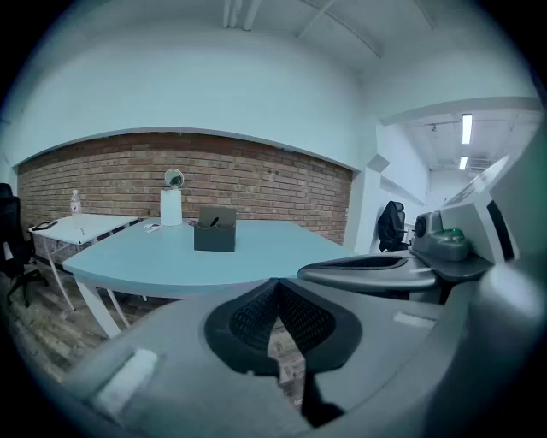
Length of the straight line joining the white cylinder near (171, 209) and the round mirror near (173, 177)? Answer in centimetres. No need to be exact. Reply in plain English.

It's about 23 cm.

